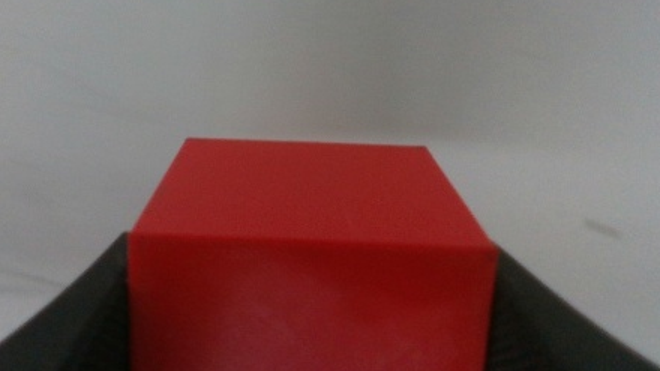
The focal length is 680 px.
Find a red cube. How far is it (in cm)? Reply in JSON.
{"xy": [314, 250], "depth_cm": 8.9}
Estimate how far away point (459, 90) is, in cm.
17.7
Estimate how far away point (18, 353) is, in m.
0.079
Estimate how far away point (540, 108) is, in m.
0.179
